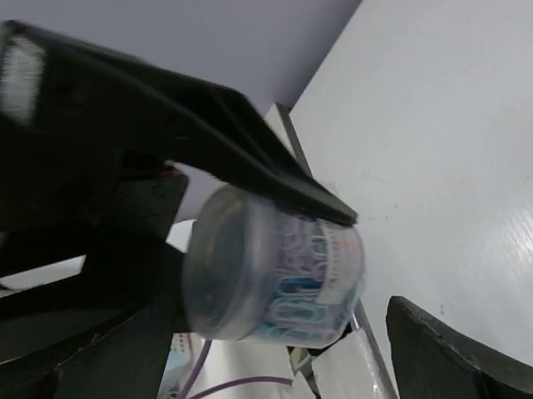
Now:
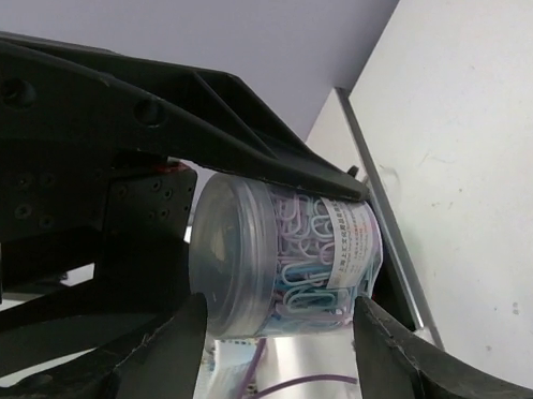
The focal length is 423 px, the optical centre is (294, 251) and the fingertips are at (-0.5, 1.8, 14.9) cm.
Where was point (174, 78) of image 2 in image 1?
[193, 92]
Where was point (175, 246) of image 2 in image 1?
[158, 246]
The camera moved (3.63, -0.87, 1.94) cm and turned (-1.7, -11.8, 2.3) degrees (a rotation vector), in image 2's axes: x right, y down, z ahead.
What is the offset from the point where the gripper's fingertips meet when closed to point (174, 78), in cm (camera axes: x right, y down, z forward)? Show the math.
Match in image 1: (193, 92)
Lens distortion: small
With the camera's turn undone = (193, 92) rotated by (1.7, 11.8, -2.3) degrees = (275, 85)
Disparity in x = 275 − 174 = 101 px
Pixels from centre = 275 − 294 = -19 px
Depth = (focal length × move right − pixels from centre × move ahead) ÷ disparity = (423 × 3.63 − (-19) × 1.94) ÷ 101 = (1535.49 − (-36.86)) ÷ 101 = 1572.35 ÷ 101 = 15.6 cm
Right of the camera = (x − centre x) × depth ÷ focal length = (174 − 294) × 15.6 ÷ 423 = -4.4 cm
Down from the camera = (y − centre y) × depth ÷ focal length = (78 − 251) × 15.6 ÷ 423 = -6.4 cm
From the fingertips = (right, down, depth) − fingertips = (-4.4, -6.4, 15.6) − (-0.5, 1.8, 14.9) = (-3.9, -8.2, 0.7) cm
If I closed now, would that point be between the fingertips? no
